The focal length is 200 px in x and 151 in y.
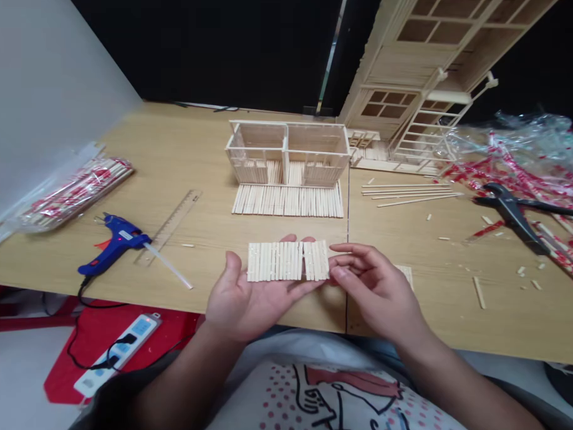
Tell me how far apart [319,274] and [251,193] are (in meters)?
0.249

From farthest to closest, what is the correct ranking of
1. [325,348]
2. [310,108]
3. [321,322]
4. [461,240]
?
[310,108] > [461,240] > [325,348] > [321,322]

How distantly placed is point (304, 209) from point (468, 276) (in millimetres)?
311

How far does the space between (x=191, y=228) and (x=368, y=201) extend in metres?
0.352

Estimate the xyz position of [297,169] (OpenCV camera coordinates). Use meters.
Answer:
(0.023, -0.129, 0.426)

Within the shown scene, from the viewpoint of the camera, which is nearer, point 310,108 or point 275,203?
point 275,203

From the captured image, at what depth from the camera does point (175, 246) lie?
0.342 m

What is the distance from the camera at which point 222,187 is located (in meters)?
0.410

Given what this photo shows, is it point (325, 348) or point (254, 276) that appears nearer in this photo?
point (254, 276)

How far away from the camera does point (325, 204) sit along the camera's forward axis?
15.33 inches

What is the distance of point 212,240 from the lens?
1.143 ft

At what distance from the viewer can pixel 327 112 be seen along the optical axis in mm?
540

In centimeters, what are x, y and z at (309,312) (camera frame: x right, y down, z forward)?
(3.3, 18.9, 28.8)

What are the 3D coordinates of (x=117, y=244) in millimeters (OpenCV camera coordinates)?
(-280, 65, 319)

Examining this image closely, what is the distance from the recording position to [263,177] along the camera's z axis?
0.383 meters

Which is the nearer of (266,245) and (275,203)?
(266,245)

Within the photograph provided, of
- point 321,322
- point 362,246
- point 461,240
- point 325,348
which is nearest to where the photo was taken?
point 362,246

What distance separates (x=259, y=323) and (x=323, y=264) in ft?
0.368

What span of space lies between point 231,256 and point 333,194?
260 millimetres

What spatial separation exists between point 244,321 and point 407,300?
17.0 cm

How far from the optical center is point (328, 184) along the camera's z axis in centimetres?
39.2

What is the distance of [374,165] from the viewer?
0.452 m

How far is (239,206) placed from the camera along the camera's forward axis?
0.382 metres
